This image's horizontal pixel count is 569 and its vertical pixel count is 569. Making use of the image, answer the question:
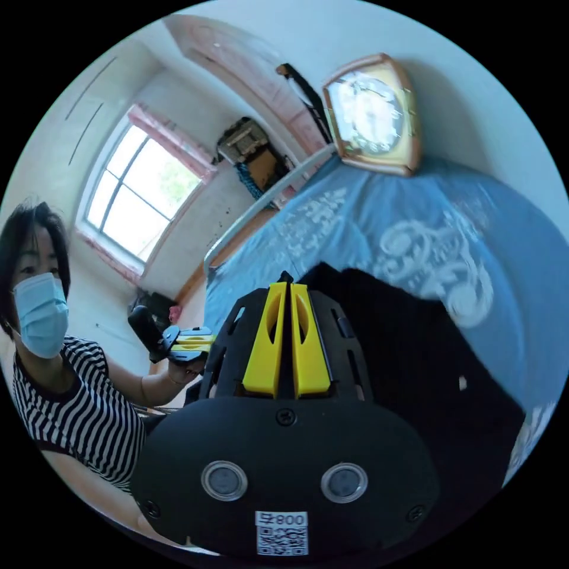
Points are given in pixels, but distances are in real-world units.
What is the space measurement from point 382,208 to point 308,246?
0.826 ft

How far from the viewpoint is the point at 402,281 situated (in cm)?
27.9

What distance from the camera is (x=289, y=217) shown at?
696mm

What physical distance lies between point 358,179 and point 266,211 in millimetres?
2438

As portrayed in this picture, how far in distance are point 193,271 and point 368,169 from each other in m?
3.773

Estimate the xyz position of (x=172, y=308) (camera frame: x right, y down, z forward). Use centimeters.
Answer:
(-255.8, 43.6, 314.8)

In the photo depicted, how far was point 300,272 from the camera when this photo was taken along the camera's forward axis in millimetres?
477

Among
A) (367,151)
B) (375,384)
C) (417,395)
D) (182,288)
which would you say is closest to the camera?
(417,395)

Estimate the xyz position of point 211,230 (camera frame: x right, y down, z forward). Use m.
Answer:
(-1.529, -1.159, 3.009)

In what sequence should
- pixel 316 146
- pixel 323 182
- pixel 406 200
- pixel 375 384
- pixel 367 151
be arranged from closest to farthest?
pixel 375 384 → pixel 406 200 → pixel 367 151 → pixel 323 182 → pixel 316 146

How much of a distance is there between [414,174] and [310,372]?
0.623m

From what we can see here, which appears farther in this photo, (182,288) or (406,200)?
(182,288)

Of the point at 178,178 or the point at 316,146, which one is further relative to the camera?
the point at 178,178

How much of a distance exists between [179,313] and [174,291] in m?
0.731

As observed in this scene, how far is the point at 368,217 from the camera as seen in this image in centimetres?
40.9

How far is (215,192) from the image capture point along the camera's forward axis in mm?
2579

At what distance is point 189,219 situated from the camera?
272.2cm

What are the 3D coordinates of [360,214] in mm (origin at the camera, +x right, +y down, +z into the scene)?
(216, -220, 435)

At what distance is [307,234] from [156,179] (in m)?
3.617

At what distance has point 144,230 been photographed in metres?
2.672

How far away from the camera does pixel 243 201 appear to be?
285.4cm

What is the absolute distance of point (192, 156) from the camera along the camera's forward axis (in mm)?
2016

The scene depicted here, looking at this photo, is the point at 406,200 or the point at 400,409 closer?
the point at 400,409
